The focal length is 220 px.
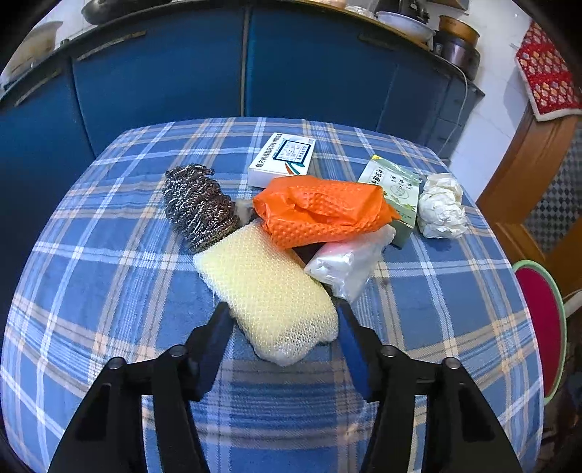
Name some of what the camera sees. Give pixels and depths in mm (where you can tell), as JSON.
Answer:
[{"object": "green box", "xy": [395, 189], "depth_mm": 170}, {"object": "white box", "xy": [284, 158], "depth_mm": 190}, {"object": "steel wool scourer", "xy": [198, 207], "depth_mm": 125}, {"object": "crumpled white tissue", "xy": [442, 206], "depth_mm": 145}, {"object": "orange plastic bag", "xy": [320, 211], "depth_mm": 107}, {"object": "clear plastic bag", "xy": [349, 264]}]

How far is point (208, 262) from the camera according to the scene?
0.122 metres

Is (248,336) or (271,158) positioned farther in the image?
(271,158)

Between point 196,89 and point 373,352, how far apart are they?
523 millimetres

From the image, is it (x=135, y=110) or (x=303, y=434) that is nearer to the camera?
(x=303, y=434)

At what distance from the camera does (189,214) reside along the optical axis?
0.403ft

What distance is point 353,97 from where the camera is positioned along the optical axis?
0.522m

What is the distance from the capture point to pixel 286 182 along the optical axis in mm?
123

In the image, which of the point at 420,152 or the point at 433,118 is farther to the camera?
the point at 433,118

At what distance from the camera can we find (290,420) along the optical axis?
8.9 cm

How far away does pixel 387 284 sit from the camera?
5.66 inches

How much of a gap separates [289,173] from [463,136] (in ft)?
4.450

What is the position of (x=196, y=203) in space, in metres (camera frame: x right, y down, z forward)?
(-0.053, -0.026, 0.125)

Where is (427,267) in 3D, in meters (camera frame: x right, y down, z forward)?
(0.115, 0.015, 0.156)

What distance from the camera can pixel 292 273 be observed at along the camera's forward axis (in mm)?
116

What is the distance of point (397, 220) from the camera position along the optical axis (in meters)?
0.148

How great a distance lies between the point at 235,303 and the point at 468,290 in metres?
0.186

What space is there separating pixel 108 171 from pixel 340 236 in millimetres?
283
